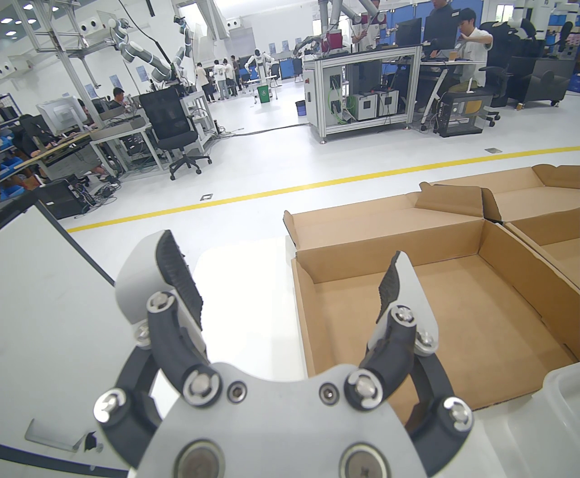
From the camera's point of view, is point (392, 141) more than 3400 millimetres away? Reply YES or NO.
NO.
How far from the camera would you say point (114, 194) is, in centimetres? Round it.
About 297 centimetres.
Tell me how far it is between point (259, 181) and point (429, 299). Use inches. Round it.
About 88 inches.
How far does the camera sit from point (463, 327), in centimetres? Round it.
About 27 centimetres.
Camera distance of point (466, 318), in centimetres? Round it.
About 28 centimetres.
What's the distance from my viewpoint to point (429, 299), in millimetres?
About 311 millimetres.
